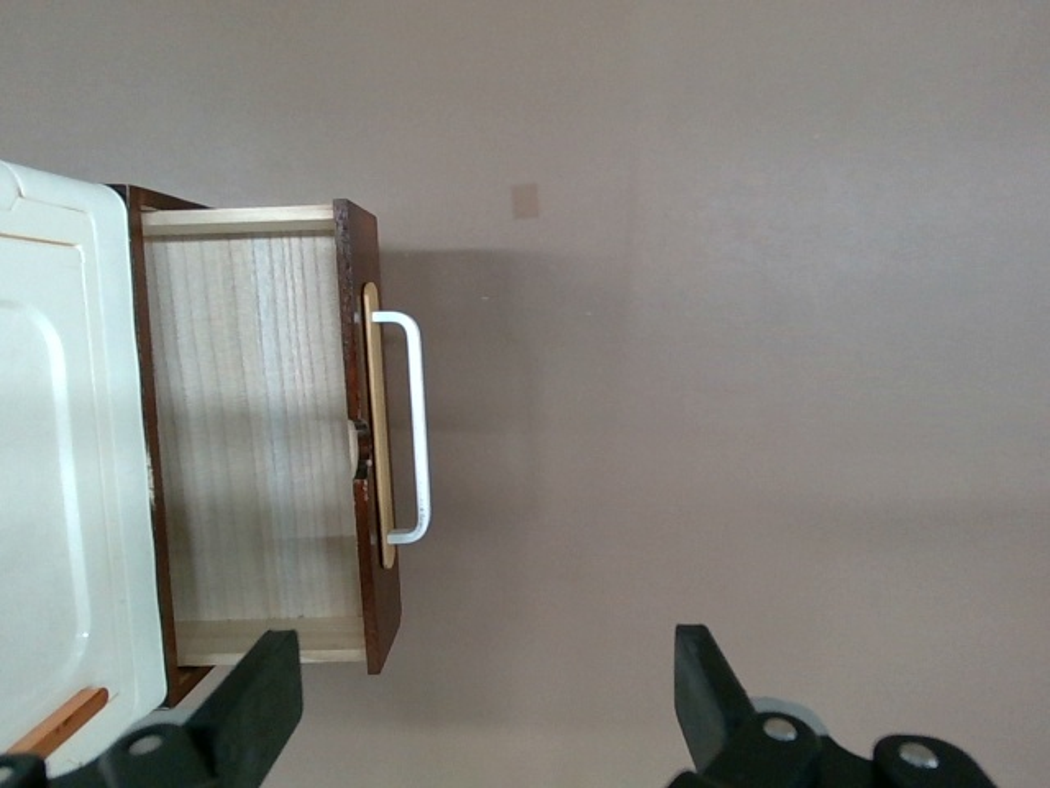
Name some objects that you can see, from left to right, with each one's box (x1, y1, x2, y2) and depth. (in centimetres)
1. white plastic tray: [0, 163, 166, 773]; 35.4 cm
2. wooden stick: [8, 688, 108, 758]; 33.5 cm
3. wooden drawer cabinet: [115, 186, 428, 703]; 45.0 cm
4. wooden stick: [141, 204, 335, 238]; 41.7 cm
5. wooden stick: [363, 282, 397, 570]; 44.2 cm

